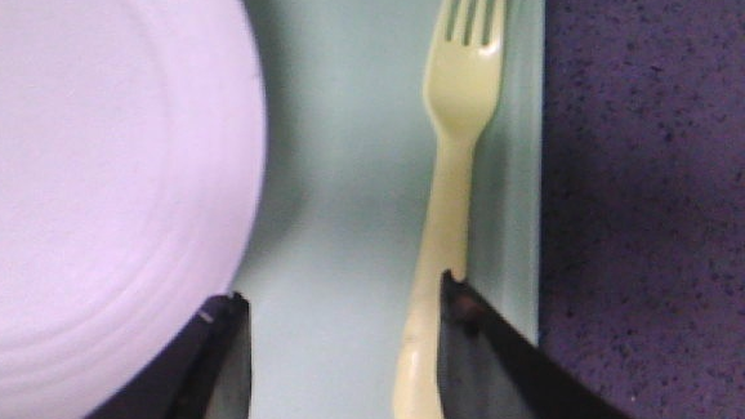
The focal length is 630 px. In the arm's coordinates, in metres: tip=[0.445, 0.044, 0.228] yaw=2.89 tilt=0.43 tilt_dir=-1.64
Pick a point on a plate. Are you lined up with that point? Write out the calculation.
Plate: pixel (93, 101)
Going straight down, the gripper lands at: (367, 275)
Offset right in the picture ≈ -0.095 m
Offset up in the picture ≈ 0.062 m
Picture right, in the arm's axes = (cos(yaw), sin(yaw)) = (cos(2.89), sin(2.89)) = (-0.969, 0.249)
Picture up, in the arm's axes = (-sin(yaw), cos(yaw)) = (-0.249, -0.969)
Move = offset right × picture right + offset up × picture up = -0.095 × (-0.969, 0.249) + 0.062 × (-0.249, -0.969) = (0.077, -0.084) m
New position = tip + move = (0.445, 0.044) + (0.077, -0.084) = (0.522, -0.040) m
Distance to move = √(0.077² + (-0.084)²) = 0.114 m
Lined up (within 0.02 m)? 0.114 ≥ 0.02, so no
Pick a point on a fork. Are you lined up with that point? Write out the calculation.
Fork: pixel (463, 72)
Going straight down, the gripper lands at: (367, 275)
Offset right in the picture ≈ 0.034 m
Offset up in the picture ≈ 0.069 m
Picture right, in the arm's axes = (cos(yaw), sin(yaw)) = (cos(2.89), sin(2.89)) = (-0.969, 0.249)
Picture up, in the arm's axes = (-sin(yaw), cos(yaw)) = (-0.249, -0.969)
Move = offset right × picture right + offset up × picture up = 0.034 × (-0.969, 0.249) + 0.069 × (-0.249, -0.969) = (-0.050, -0.058) m
New position = tip + move = (0.445, 0.044) + (-0.050, -0.058) = (0.395, -0.014) m
Distance to move = √((-0.050)² + (-0.058)²) = 0.077 m
Lined up (within 0.02 m)? 0.077 ≥ 0.02, so no
